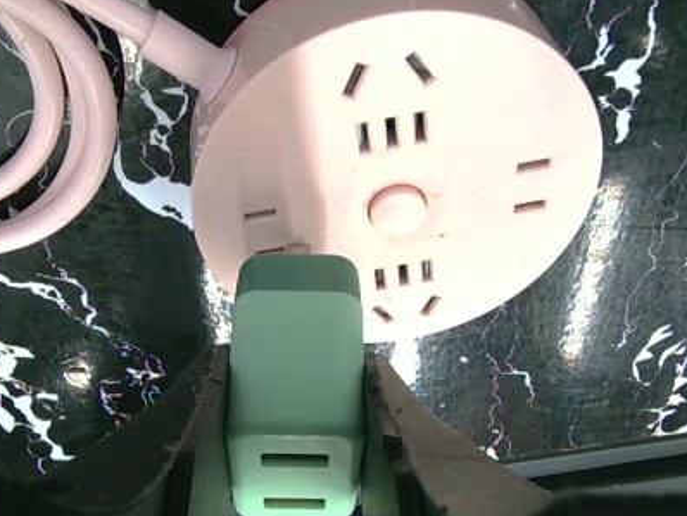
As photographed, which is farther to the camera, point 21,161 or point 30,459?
point 30,459

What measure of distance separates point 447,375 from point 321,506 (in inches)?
5.50

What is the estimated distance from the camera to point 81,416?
0.832 feet

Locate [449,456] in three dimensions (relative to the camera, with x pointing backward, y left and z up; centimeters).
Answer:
(-8.7, -1.4, -2.6)

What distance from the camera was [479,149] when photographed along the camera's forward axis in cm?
15.6

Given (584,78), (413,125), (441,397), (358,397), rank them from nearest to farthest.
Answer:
(358,397)
(413,125)
(584,78)
(441,397)

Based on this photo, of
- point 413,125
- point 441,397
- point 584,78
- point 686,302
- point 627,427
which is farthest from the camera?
point 627,427

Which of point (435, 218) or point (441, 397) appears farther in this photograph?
point (441, 397)

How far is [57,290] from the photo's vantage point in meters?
0.208

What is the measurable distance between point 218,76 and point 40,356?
0.133 m

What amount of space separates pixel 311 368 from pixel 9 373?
156 mm

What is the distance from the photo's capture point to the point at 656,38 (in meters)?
0.177

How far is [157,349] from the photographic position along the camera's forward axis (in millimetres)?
233

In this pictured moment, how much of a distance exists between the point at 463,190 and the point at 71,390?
0.164 m

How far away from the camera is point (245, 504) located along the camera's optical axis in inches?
5.22

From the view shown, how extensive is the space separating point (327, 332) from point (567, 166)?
7.5 centimetres

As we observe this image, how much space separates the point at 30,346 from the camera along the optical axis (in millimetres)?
223

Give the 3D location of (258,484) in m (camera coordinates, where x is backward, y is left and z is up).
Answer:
(-0.128, 0.017, -0.044)

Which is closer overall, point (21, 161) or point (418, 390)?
point (21, 161)

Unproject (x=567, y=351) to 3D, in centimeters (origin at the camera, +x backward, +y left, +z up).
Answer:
(-26.5, -8.7, -3.6)

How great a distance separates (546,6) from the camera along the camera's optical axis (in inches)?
6.57

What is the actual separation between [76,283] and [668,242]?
0.639 ft

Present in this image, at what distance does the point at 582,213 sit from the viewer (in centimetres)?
17.6
